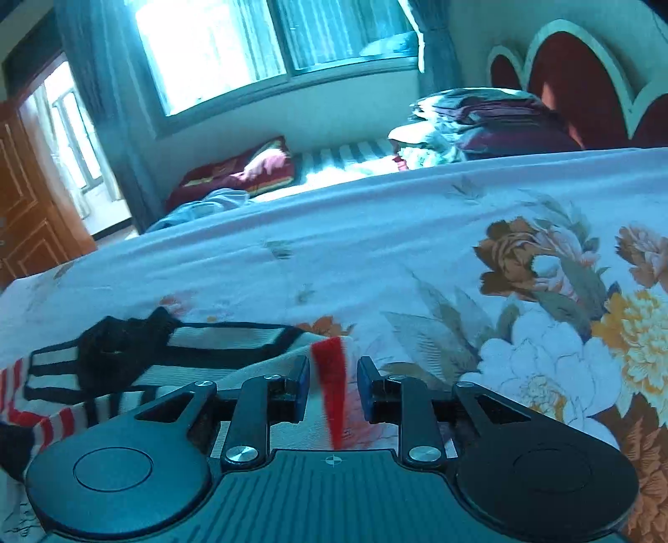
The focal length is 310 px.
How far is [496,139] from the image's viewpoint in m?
0.693

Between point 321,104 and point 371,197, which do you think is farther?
point 321,104

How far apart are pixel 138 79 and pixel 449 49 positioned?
5.909ft

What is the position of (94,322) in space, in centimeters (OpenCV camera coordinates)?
(-30.5, 4.3, 30.8)

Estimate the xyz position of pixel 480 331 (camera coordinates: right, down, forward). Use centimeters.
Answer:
(10.2, 2.9, 20.0)

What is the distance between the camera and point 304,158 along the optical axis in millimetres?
1541

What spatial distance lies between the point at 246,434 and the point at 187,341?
212 millimetres

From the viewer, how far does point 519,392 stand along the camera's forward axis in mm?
158

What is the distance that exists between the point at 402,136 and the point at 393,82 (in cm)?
64.5

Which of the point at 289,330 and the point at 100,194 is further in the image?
the point at 100,194

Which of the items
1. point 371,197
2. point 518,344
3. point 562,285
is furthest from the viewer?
point 371,197

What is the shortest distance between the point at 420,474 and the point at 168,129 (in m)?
2.052

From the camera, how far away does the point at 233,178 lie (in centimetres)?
128.8

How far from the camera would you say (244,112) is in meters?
1.499

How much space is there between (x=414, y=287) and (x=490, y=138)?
703mm

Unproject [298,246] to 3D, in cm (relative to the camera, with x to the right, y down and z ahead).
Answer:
(-3.8, -4.4, 32.4)

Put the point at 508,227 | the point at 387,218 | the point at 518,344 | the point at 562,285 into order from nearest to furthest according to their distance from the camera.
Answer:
the point at 518,344 → the point at 562,285 → the point at 508,227 → the point at 387,218

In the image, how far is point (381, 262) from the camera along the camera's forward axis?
0.908 feet

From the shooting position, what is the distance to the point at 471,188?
342mm

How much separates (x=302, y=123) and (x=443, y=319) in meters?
1.667

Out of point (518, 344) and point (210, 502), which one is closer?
point (210, 502)

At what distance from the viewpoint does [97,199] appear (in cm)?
299.9

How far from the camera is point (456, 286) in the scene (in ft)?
0.775
